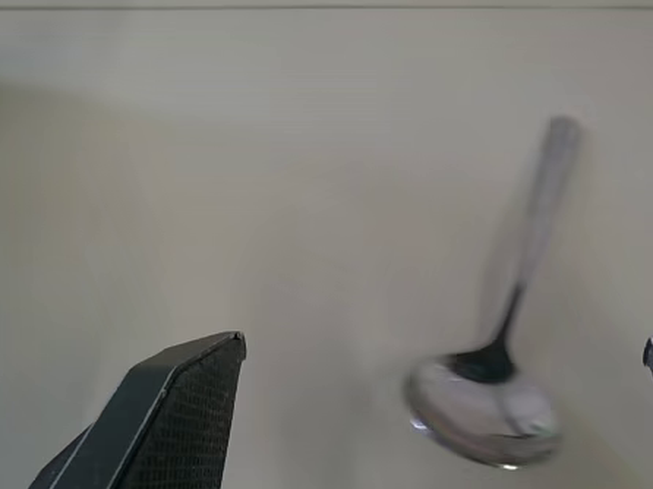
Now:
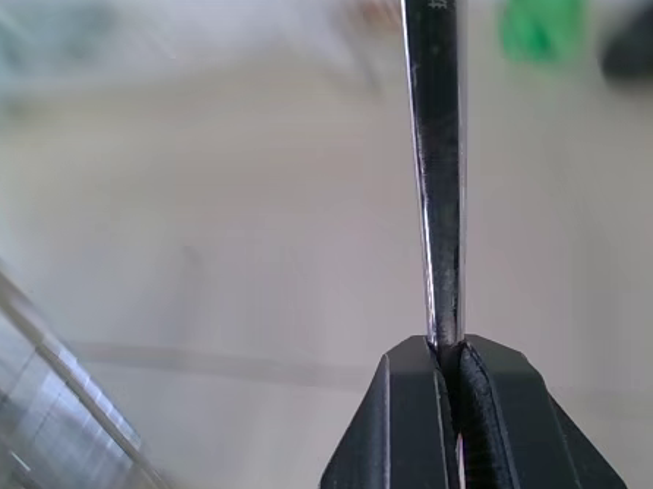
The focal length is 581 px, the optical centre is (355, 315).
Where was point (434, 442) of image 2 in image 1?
on the gripper
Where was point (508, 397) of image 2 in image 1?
on the gripper
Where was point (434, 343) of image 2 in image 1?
on the gripper
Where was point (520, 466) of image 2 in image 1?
on the gripper
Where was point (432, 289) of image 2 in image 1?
moved
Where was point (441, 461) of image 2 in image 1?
on the gripper
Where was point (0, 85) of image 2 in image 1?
out of view
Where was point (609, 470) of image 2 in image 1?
on the gripper
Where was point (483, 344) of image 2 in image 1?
on the gripper
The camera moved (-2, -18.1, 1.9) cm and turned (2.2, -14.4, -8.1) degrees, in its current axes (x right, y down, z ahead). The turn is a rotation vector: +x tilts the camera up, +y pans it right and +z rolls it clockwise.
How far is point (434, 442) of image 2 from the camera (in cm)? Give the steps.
Match in image 1: it moves with the camera, so can't triangulate
Depth ≈ 6.6 cm
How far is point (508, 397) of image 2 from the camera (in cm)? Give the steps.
Match in image 1: it moves with the camera, so can't triangulate
Depth ≈ 7.2 cm
